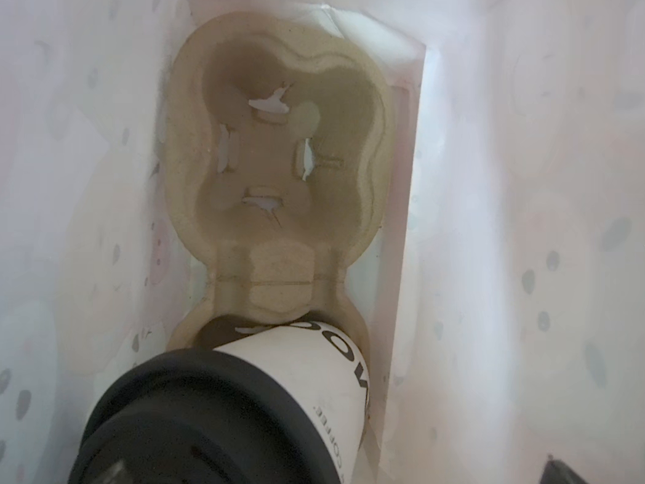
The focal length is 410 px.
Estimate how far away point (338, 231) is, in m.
0.216
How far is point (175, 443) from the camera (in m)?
0.112
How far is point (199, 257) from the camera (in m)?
0.174
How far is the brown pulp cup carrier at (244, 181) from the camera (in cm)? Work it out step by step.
Actual size ≈ 10.3 cm
Edges: (166, 178), (387, 189)
Size in pixels = √((387 - 166)² + (189 - 178)²) = 221 px
Depth = focal length × actual size / size in pixels = 410 × 10.3 / 221 = 19.1 cm
